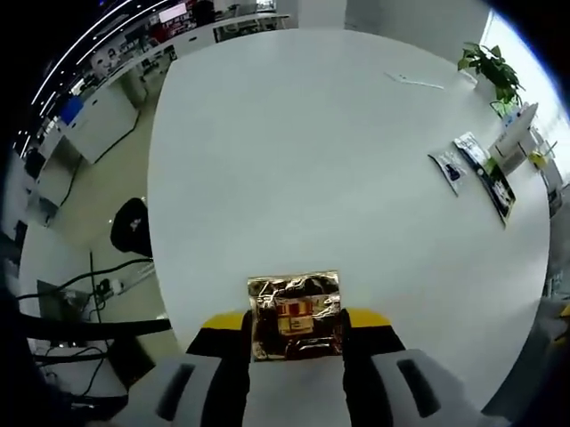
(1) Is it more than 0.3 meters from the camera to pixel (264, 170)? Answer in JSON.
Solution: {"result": false}
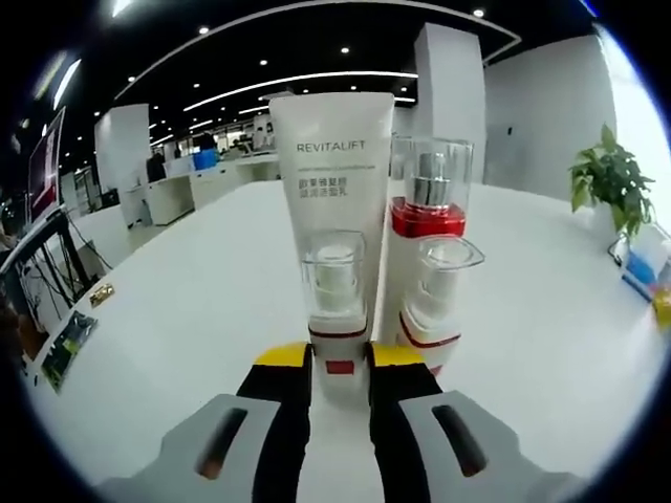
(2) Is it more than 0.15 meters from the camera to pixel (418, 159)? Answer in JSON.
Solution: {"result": false}
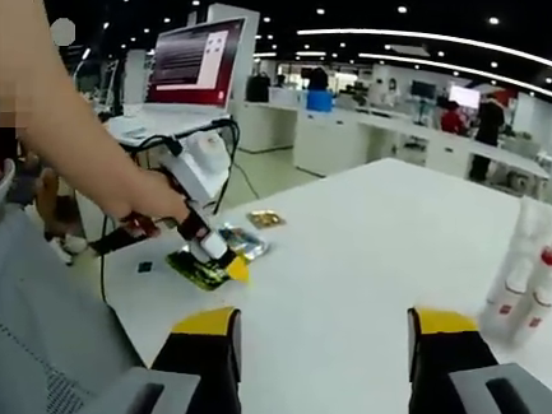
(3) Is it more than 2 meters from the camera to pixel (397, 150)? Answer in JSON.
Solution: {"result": true}
